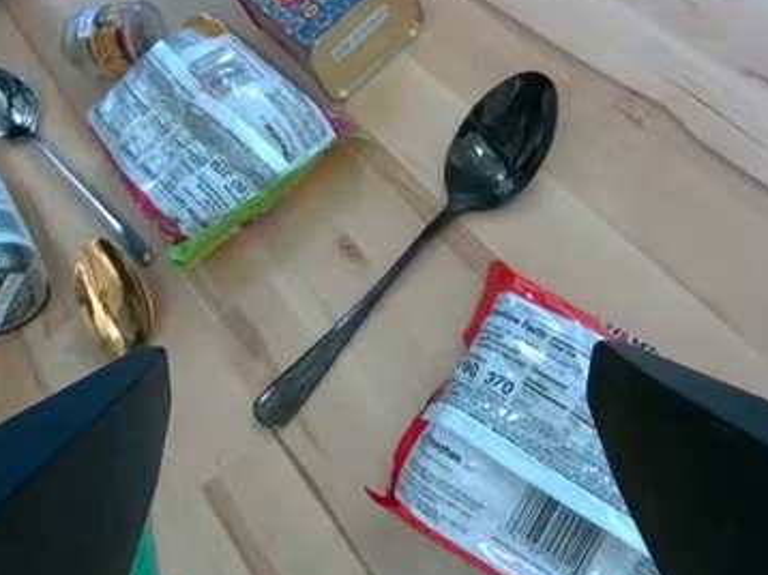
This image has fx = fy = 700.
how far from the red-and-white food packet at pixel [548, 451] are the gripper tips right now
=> 16.7 centimeters.
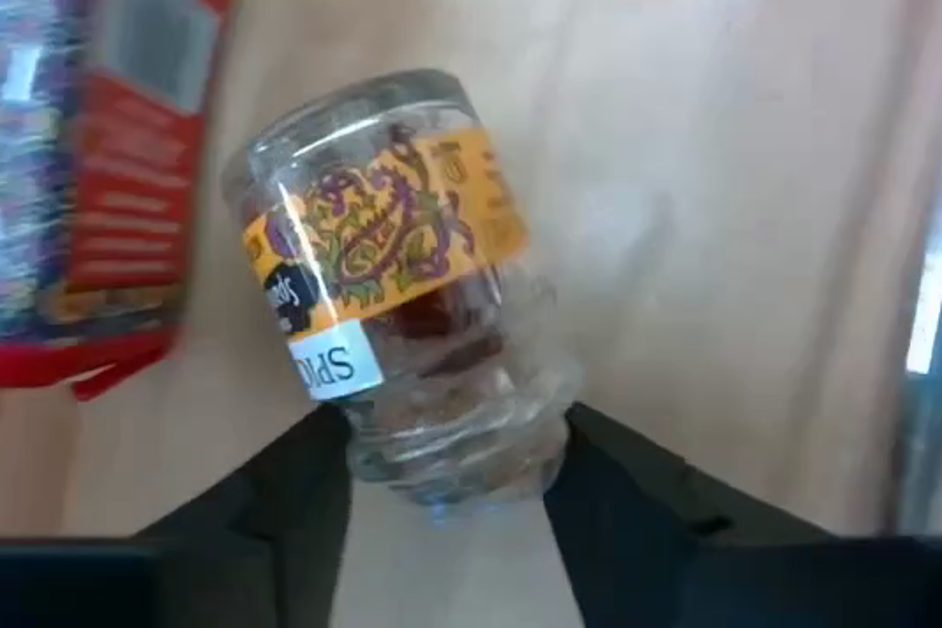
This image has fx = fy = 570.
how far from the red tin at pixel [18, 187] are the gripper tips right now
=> 7.7 centimeters.
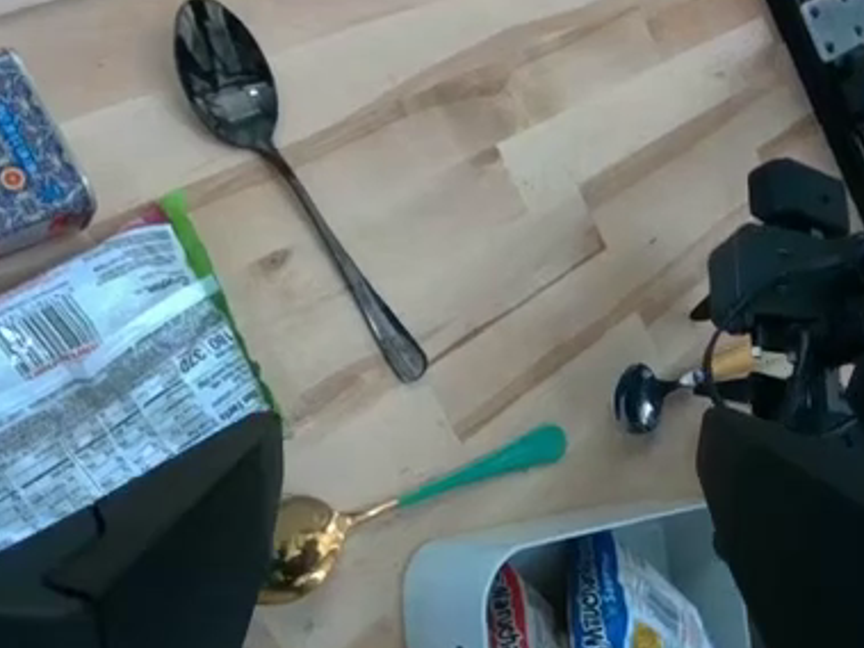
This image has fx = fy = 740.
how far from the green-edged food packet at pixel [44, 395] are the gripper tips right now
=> 20.4 centimeters.
